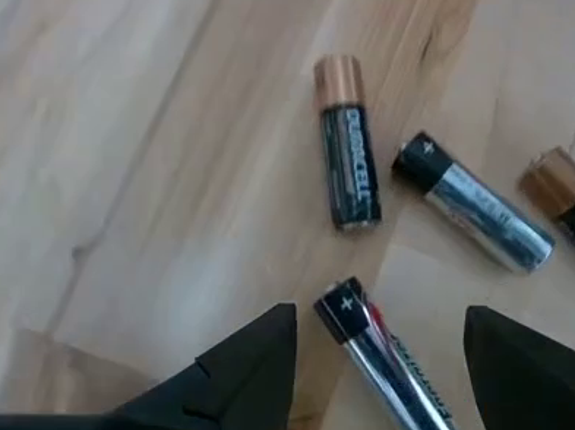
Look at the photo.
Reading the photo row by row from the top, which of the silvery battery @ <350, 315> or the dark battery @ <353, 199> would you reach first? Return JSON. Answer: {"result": "the dark battery"}
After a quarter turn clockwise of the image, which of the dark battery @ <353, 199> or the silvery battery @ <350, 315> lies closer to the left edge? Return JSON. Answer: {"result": "the silvery battery"}
